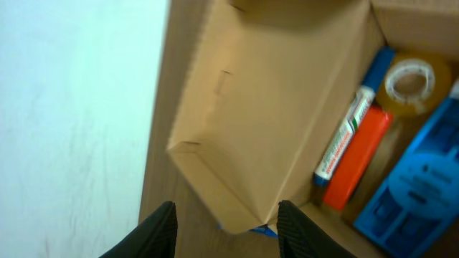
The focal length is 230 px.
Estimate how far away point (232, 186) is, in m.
0.245
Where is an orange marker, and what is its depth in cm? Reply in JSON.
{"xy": [376, 121], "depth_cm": 20.8}
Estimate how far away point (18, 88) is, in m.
0.367
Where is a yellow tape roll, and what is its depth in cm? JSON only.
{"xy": [414, 87], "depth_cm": 21.0}
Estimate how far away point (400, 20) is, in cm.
15.7
